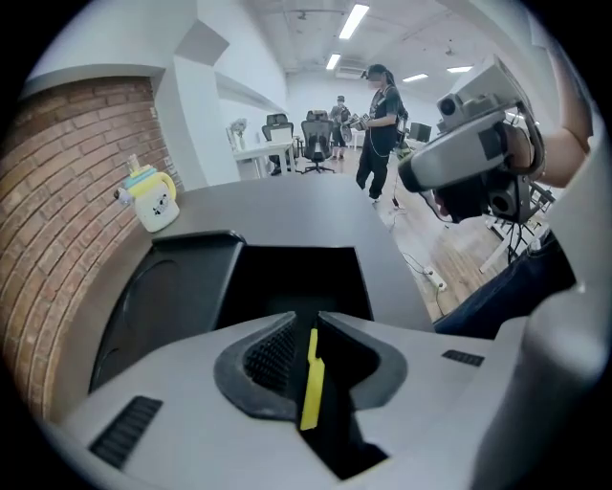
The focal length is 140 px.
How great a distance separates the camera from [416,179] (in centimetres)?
7.1

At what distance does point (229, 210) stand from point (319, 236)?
0.798 feet

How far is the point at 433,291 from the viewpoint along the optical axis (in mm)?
879

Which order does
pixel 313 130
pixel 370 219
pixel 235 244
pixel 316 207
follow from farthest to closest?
pixel 313 130 > pixel 316 207 > pixel 370 219 > pixel 235 244

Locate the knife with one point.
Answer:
[311, 378]

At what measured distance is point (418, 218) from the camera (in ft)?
5.06

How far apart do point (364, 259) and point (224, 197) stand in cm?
41.9

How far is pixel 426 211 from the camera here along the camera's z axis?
1648mm

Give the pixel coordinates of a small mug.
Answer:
(151, 196)

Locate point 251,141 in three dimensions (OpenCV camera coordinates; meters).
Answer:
(-0.794, -1.462, 1.724)

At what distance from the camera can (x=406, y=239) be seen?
1299 mm

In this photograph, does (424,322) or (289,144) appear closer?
(424,322)

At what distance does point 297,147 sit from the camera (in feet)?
8.01

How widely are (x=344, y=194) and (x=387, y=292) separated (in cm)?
26.8

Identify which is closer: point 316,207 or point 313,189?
point 316,207

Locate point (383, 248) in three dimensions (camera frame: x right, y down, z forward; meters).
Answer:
(0.124, 0.008, 0.216)

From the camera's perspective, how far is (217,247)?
0.13 meters

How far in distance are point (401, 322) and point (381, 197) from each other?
86.71 inches

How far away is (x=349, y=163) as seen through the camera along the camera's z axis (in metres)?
3.28
